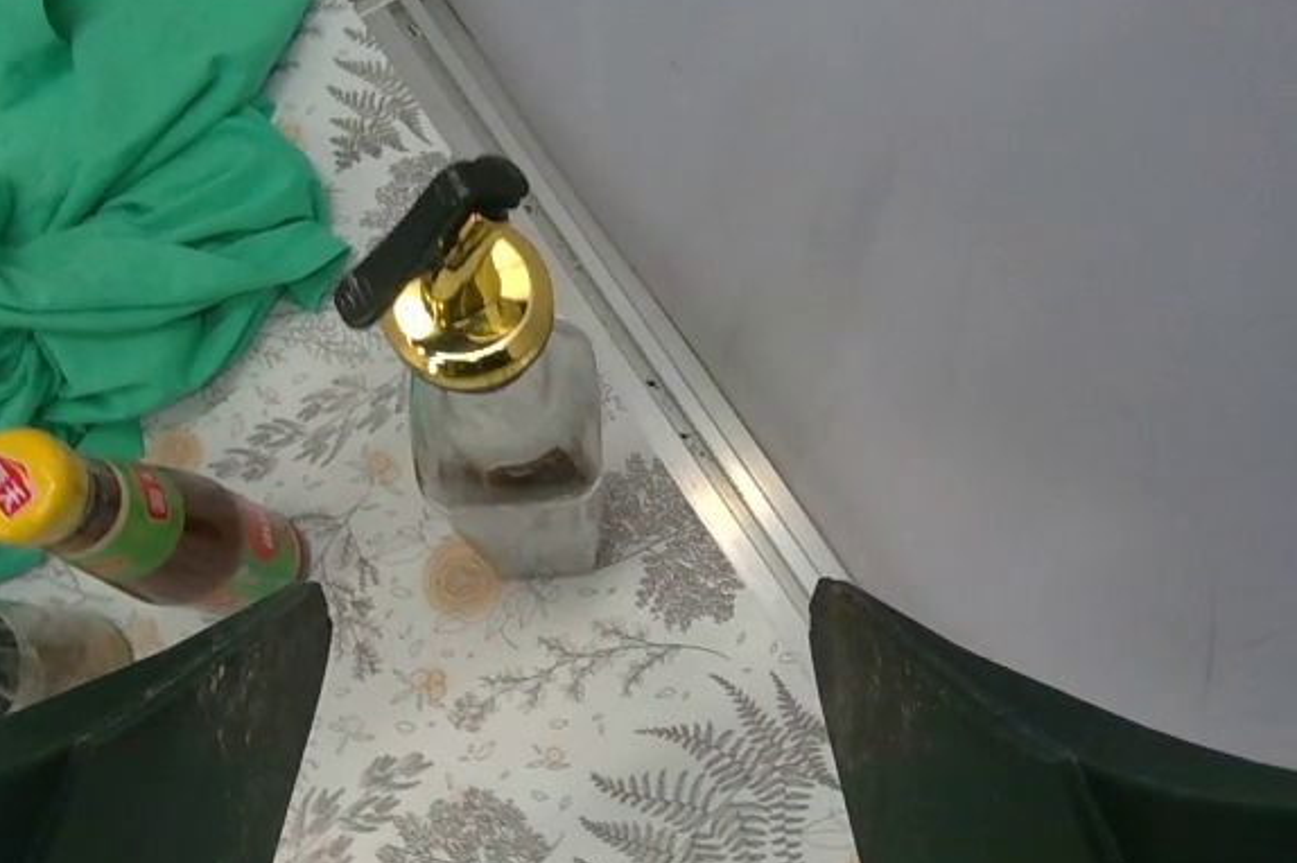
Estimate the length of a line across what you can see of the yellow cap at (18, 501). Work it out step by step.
Actual size ≈ 3.2 cm
Opposite edges: (10, 542), (33, 430)
Size in the image = √((33 − 10)² + (542 − 430)²) = 114 px
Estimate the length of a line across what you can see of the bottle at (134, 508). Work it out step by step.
Actual size ≈ 4.0 cm
Opposite edges: (110, 581), (149, 466)
Size in the image = √((149 − 110)² + (581 − 466)²) = 121 px
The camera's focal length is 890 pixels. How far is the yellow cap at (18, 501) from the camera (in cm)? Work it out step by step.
Distance from the camera = focal length × actual size ÷ size in the image = 890 × 3.2 ÷ 114 = 25.0 cm
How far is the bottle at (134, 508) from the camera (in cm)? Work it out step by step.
Distance from the camera = focal length × actual size ÷ size in the image = 890 × 4.0 ÷ 121 = 29.4 cm
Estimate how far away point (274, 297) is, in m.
0.446
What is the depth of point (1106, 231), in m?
0.184
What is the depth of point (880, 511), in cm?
35.4
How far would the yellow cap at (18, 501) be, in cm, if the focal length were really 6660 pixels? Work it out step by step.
Distance from the camera = focal length × actual size ÷ size in the image = 6660 × 3.2 ÷ 114 = 186.9 cm
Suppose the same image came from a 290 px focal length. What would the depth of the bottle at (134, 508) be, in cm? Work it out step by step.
Distance from the camera = focal length × actual size ÷ size in the image = 290 × 4.0 ÷ 121 = 9.6 cm
